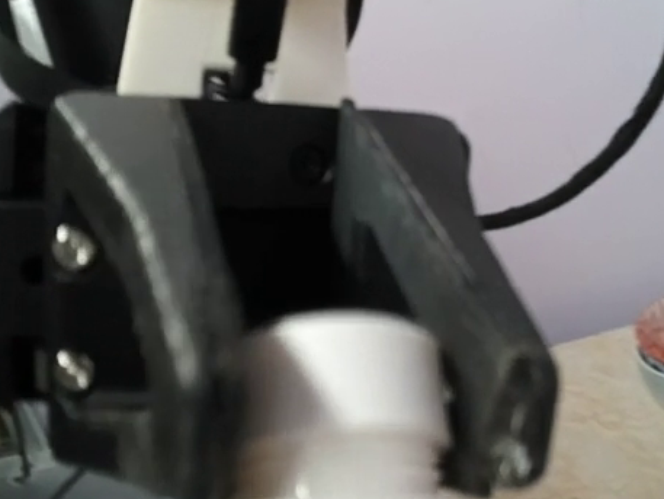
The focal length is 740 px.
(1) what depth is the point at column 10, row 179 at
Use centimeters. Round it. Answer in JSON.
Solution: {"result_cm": 14}
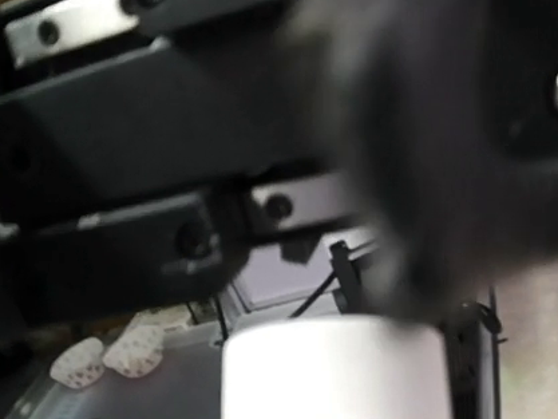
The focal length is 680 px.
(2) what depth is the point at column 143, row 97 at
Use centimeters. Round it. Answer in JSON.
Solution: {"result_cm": 12}
